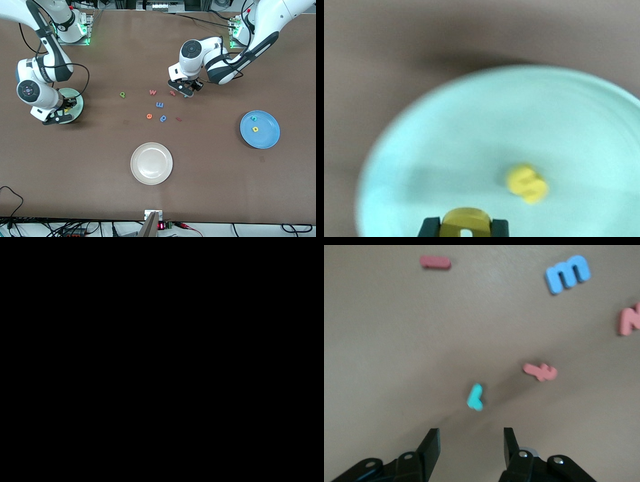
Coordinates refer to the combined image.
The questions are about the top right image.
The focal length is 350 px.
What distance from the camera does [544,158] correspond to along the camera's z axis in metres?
0.218

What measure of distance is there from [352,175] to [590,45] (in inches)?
6.62

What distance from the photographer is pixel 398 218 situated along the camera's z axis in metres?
0.223

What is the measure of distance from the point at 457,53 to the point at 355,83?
63 mm

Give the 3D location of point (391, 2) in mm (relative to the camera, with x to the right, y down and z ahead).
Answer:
(-48, -63, 188)

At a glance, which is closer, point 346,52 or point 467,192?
point 346,52

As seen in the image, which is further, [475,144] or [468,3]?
[475,144]

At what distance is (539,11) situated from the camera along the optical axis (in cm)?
19.0

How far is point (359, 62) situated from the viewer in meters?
0.201

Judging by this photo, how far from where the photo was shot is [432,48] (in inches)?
7.78

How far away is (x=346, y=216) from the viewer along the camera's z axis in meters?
0.241

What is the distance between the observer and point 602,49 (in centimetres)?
19.8

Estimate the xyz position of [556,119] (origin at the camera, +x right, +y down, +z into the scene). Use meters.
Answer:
(0.044, 0.001, 0.207)

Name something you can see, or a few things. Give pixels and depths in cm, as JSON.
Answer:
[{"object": "green plate", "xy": [625, 165], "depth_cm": 21.8}]

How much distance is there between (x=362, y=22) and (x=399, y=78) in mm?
36

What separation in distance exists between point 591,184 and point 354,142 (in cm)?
15.3

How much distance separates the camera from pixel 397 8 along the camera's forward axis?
0.190 metres
